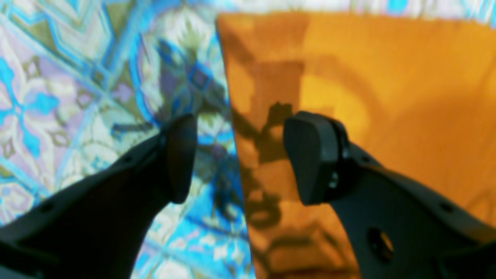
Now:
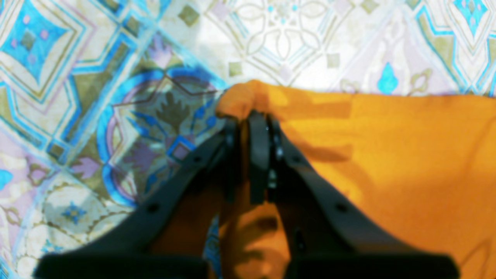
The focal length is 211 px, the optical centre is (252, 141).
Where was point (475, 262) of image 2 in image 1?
[477, 205]
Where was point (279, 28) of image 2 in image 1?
out of view
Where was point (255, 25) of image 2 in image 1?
out of view
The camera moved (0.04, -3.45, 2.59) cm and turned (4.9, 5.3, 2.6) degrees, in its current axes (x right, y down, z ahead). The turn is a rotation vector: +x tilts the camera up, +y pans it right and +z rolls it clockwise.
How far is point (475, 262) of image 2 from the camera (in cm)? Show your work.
In image 1: (477, 205)
Lens distortion: too large to triangulate
Depth ~ 16.5 cm
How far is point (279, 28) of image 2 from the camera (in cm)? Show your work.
In image 1: out of view, so can't triangulate
Depth ~ 11.0 cm
